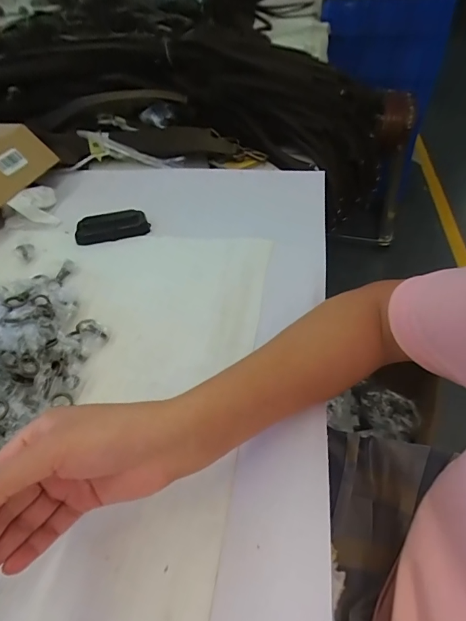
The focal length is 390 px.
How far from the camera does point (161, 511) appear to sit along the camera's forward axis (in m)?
0.312

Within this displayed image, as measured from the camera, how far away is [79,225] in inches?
22.96

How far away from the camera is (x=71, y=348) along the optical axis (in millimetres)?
426

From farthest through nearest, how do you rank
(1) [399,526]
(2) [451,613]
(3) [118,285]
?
(3) [118,285] > (1) [399,526] > (2) [451,613]

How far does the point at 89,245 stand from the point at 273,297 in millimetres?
294

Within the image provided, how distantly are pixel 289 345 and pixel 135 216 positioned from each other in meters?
0.368

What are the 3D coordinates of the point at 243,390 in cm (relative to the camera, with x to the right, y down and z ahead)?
(0.8, 6.1, 29.9)

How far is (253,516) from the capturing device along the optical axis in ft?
1.027

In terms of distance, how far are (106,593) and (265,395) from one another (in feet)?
0.607

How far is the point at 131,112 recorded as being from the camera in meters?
0.743

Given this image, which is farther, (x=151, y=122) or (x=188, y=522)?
(x=151, y=122)

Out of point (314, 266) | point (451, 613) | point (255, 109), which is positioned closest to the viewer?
point (451, 613)

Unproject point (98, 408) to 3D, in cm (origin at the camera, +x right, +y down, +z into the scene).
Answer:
(-9.2, 6.7, 26.8)

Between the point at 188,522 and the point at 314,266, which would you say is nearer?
the point at 188,522

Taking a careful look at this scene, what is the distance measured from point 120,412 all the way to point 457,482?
24.7cm

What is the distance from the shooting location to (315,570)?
298 millimetres

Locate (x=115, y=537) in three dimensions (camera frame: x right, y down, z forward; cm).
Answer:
(-9.2, 17.7, 30.7)

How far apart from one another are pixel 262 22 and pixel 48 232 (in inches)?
69.06

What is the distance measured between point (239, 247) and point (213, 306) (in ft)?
0.366

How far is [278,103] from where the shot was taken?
723mm

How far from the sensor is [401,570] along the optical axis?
314 mm

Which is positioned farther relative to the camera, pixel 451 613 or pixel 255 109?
pixel 255 109

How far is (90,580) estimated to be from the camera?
29.2 centimetres
